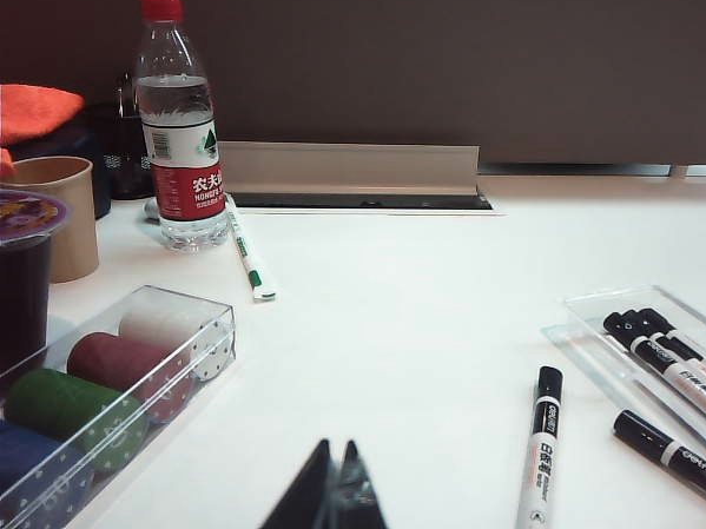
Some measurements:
Pushing the tan cup rightward: does that bring it nearer the image centre?
yes
If some code reports x(the tan cup) < x(the bottle located at [173, 98]) for this photo, which way across the image, left or right, does its x-axis run?
right
Sweeping a ruler's edge bottom-to-top across the picture, which object does it meet first, the tan cup or the bottle located at [173, 98]?
the tan cup
